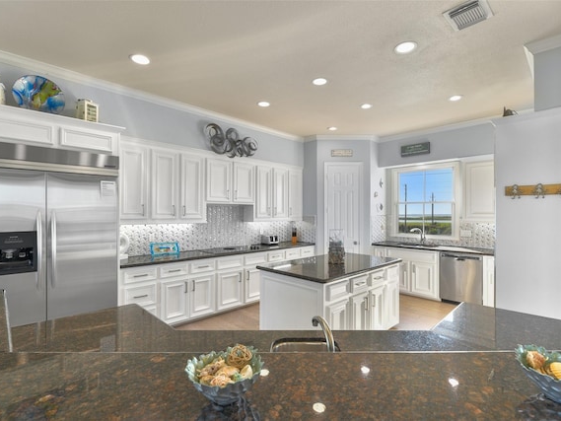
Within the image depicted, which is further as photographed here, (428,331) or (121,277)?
(121,277)

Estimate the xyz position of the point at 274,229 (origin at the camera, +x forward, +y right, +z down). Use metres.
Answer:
(5.58, -0.11, 0.36)

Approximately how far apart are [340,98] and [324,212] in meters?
2.31

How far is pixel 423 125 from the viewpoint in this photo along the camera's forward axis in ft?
16.0

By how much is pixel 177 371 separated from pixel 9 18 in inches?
115

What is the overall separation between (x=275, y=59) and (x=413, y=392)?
9.20ft

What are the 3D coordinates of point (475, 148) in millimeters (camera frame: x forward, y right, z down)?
(4556, 3075, -977)

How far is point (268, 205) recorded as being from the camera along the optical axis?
511 centimetres

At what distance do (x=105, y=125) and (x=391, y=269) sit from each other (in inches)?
135

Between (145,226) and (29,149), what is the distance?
1570mm

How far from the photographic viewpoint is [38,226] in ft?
8.25

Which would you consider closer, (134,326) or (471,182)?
(134,326)

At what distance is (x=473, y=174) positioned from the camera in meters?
4.85

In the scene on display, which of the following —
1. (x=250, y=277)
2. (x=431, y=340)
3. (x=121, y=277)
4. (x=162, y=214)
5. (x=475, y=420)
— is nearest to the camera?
(x=475, y=420)

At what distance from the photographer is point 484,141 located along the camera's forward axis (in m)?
4.48

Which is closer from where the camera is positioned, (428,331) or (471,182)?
(428,331)

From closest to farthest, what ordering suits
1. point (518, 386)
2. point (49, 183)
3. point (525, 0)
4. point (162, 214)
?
point (518, 386)
point (525, 0)
point (49, 183)
point (162, 214)

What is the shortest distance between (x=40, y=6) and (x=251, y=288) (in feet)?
12.3

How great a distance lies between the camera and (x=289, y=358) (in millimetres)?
838

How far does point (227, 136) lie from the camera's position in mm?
4450

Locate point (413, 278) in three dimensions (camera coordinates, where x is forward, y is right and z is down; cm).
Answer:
(499, 229, 117)

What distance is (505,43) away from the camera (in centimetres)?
244

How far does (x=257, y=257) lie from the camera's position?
4.54 m
